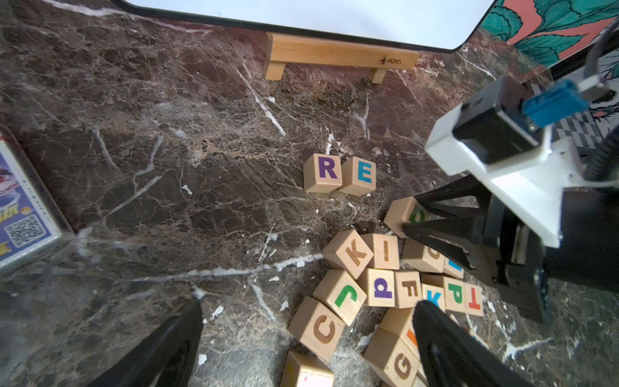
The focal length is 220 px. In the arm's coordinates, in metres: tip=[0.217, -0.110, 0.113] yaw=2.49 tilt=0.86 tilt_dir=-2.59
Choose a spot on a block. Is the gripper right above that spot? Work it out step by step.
Block: pixel (338, 291)
Where the gripper would land: (257, 288)
Error right in the image ~ 0.061 m
Error up in the image ~ -0.001 m
Image right, in the arm's axes = (cos(yaw), sin(yaw)) = (cos(2.49), sin(2.49)) = (-0.795, 0.606)
Image up, in the arm's axes = (-sin(yaw), cos(yaw)) = (-0.606, -0.795)
Move = error right * image right + error up * image up = 0.061 * (-0.795, 0.606) + (-0.001) * (-0.606, -0.795) = (-0.048, 0.038) m
Goal = tip + move = (0.217, -0.110) + (-0.048, 0.038) = (0.169, -0.072) m
Distance to move = sqrt((-0.048)**2 + 0.038**2) = 0.061 m
Lined up (within 0.02 m)? 0.061 >= 0.02, so no
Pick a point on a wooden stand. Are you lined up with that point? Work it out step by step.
Wooden stand: pixel (287, 49)
Where the gripper would land: (257, 288)
Error right in the image ~ 0.004 m
Error up in the image ~ 0.191 m
Image right, in the arm's axes = (cos(yaw), sin(yaw)) = (cos(2.49), sin(2.49)) = (-0.795, 0.606)
Image up, in the arm's axes = (-sin(yaw), cos(yaw)) = (-0.606, -0.795)
Move = error right * image right + error up * image up = 0.004 * (-0.795, 0.606) + 0.191 * (-0.606, -0.795) = (-0.119, -0.149) m
Goal = tip + move = (0.217, -0.110) + (-0.119, -0.149) = (0.098, -0.259) m
Distance to move = sqrt((-0.119)**2 + (-0.149)**2) = 0.191 m
Lined up (within 0.02 m)? 0.191 >= 0.02, so no
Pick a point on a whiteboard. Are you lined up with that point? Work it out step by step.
Whiteboard: pixel (416, 24)
Where the gripper would land: (257, 288)
Error right in the image ~ 0.154 m
Error up in the image ~ 0.268 m
Image right, in the arm's axes = (cos(yaw), sin(yaw)) = (cos(2.49), sin(2.49)) = (-0.795, 0.606)
Image up, in the arm's axes = (-sin(yaw), cos(yaw)) = (-0.606, -0.795)
Move = error right * image right + error up * image up = 0.154 * (-0.795, 0.606) + 0.268 * (-0.606, -0.795) = (-0.285, -0.120) m
Goal = tip + move = (0.217, -0.110) + (-0.285, -0.120) = (-0.068, -0.230) m
Distance to move = sqrt((-0.285)**2 + (-0.120)**2) = 0.309 m
Lined up (within 0.02 m)? 0.309 >= 0.02, so no
